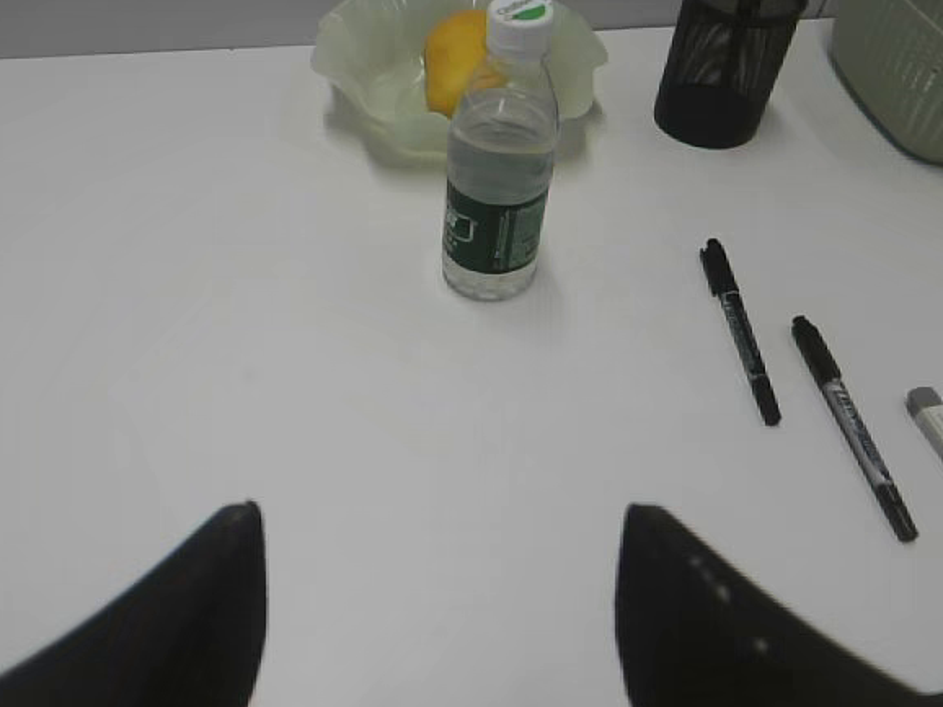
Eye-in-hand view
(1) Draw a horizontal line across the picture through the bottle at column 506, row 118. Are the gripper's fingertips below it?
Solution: Yes.
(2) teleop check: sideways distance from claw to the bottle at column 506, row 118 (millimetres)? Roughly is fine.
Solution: 38 mm right.
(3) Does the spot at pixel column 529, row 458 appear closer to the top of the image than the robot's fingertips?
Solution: Yes.
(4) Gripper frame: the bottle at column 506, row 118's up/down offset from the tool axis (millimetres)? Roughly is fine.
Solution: 38 mm up.
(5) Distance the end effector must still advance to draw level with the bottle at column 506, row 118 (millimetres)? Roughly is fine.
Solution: Approximately 319 mm.
